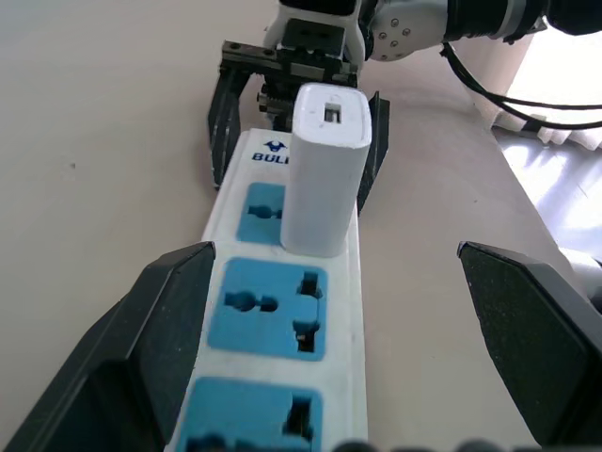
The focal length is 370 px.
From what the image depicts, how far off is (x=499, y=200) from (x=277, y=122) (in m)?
0.143

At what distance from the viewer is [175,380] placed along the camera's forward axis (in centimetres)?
7.3

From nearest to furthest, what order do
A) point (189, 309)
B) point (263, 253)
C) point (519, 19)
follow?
point (189, 309) → point (263, 253) → point (519, 19)

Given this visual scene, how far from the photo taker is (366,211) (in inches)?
7.80

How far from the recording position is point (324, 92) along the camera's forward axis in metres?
0.126

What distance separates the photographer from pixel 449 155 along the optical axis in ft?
0.819

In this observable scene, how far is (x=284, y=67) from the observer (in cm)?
20.6

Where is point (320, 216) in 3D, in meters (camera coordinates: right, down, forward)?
(0.006, -0.004, 0.122)

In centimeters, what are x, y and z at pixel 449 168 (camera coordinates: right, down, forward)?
(9.5, -3.8, 23.9)

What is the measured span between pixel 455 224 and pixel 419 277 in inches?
1.98

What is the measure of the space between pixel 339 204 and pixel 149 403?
77 millimetres

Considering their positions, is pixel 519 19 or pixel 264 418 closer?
pixel 264 418

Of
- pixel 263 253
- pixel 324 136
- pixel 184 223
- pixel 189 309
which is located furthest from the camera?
pixel 184 223

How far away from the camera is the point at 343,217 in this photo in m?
0.123

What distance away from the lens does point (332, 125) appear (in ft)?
0.367

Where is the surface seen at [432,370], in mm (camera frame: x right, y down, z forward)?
(48, 53, 136)

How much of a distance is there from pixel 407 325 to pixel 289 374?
0.211 feet

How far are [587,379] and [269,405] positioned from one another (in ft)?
0.229

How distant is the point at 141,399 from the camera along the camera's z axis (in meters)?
0.062

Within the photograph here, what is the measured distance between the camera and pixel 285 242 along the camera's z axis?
133mm

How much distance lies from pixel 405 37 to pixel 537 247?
177 millimetres

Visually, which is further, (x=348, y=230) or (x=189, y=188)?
(x=189, y=188)

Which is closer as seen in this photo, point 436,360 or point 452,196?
point 436,360
